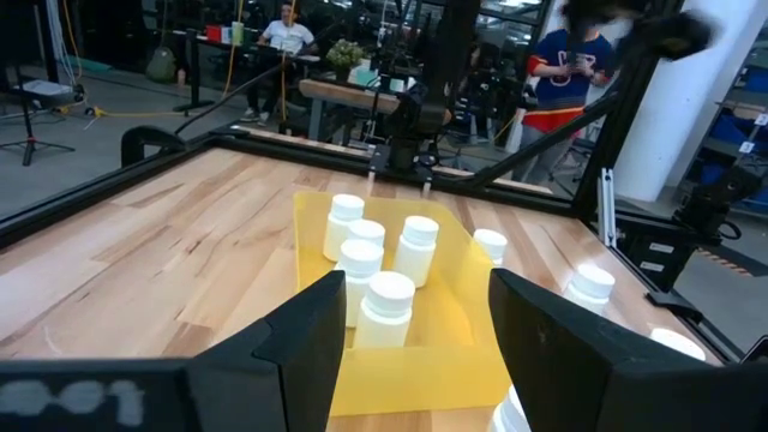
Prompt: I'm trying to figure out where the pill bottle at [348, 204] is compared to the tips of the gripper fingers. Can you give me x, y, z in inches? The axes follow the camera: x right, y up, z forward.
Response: [-2.0, 1.4, 12.3]

